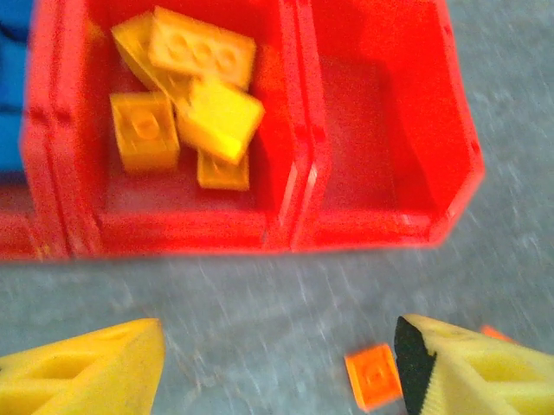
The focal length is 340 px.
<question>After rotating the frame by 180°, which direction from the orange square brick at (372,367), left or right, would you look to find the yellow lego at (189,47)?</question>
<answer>Right.</answer>
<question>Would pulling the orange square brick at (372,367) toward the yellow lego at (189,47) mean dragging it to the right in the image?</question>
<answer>No.</answer>
